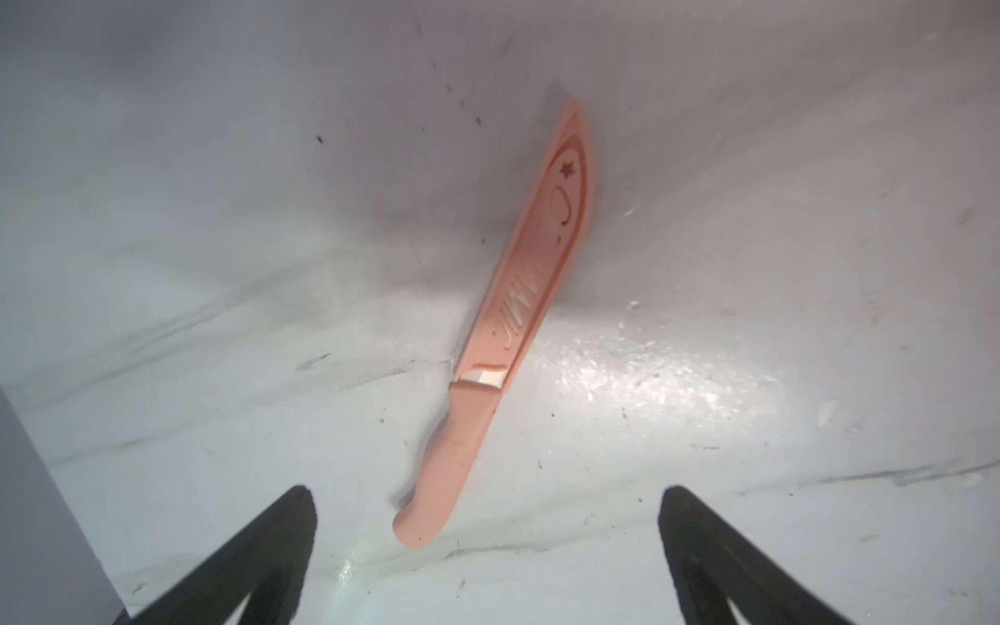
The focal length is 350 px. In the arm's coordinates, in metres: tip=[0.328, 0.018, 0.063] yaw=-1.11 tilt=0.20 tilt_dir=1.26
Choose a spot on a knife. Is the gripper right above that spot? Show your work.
Knife: pixel (509, 335)
Going straight down, the gripper lands at: (507, 415)
Offset right in the image ≈ 0.001 m
Offset up in the image ≈ 0.033 m
Image right, in the arm's axes = (cos(yaw), sin(yaw)) = (cos(-1.11), sin(-1.11)) = (0.445, -0.896)
Image up, in the arm's axes = (-sin(yaw), cos(yaw)) = (0.896, 0.445)
Move = offset right × image right + offset up × image up = 0.001 × (0.445, -0.896) + 0.033 × (0.896, 0.445) = (0.030, 0.014) m
Goal = tip + move = (0.328, 0.018) + (0.030, 0.014) = (0.358, 0.032) m
Length of the move = √(0.030² + 0.014²) = 0.033 m
Lined up (within 0.02 m)? 0.033 ≥ 0.02, so no
